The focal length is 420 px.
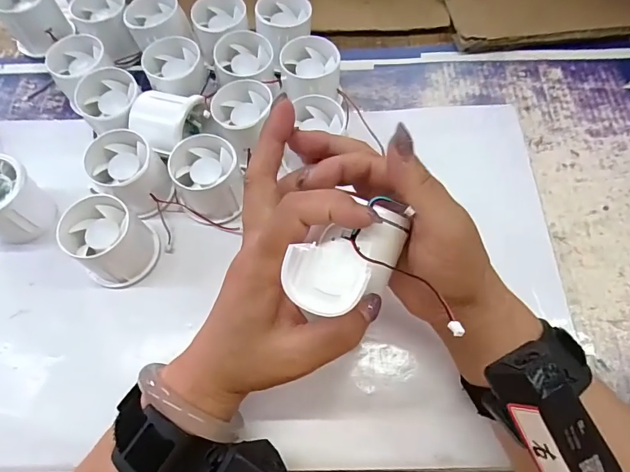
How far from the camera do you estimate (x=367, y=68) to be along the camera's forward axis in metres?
0.42

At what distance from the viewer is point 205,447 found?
0.762ft

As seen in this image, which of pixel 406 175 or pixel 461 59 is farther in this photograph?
pixel 461 59

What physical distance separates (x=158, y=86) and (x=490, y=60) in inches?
12.27

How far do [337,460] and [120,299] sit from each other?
0.655 feet

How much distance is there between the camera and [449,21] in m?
0.42

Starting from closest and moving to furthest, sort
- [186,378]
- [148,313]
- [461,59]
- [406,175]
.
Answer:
[406,175]
[186,378]
[148,313]
[461,59]

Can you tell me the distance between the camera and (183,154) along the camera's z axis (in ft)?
1.07

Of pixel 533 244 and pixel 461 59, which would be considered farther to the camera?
pixel 461 59

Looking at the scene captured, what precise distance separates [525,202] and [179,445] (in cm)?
31.0

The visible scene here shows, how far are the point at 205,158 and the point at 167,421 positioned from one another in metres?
0.19

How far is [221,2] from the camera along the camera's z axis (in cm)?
39.7

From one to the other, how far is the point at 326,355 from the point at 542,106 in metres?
0.32

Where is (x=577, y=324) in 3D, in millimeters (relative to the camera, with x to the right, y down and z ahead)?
(191, 65, 306)

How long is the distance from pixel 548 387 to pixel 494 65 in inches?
12.84

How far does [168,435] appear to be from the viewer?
0.22 meters

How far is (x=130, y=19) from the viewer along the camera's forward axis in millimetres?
393

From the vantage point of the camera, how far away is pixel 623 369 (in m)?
0.29

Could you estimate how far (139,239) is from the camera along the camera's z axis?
13.05 inches

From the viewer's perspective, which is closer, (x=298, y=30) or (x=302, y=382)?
(x=302, y=382)

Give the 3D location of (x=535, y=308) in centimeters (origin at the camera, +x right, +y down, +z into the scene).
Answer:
(16.4, 5.4, 31.4)

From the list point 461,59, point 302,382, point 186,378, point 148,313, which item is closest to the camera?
point 186,378

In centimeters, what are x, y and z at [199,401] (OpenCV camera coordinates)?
(-6.2, 8.9, 22.7)
